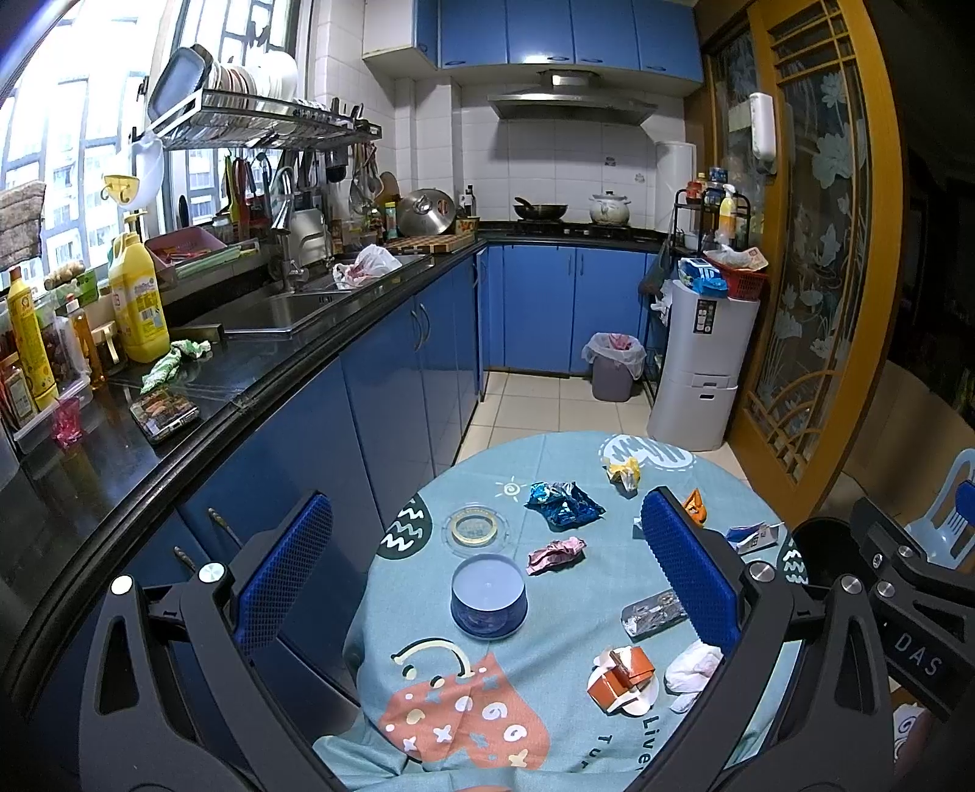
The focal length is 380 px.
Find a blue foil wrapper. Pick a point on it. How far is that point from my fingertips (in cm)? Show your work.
Where the fingertips would meet: pixel (486, 489), depth ~ 13.1 cm
Blue foil wrapper: pixel (563, 504), depth ~ 44.8 cm
Forward = object depth - fingertip depth = 44.8 - 13.1 = 31.7 cm
Right of the fingertips ~ 9.7 cm
Down from the fingertips ~ 10.7 cm
Straight-line distance = sqrt(forward**2 + right**2 + down**2) = sqrt(31.7**2 + 9.7**2 + 10.7**2) = 34.8 cm
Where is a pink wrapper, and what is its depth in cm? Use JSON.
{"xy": [560, 551], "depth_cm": 39.4}
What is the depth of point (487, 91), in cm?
182.1
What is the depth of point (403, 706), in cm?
24.4
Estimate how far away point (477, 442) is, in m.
1.618
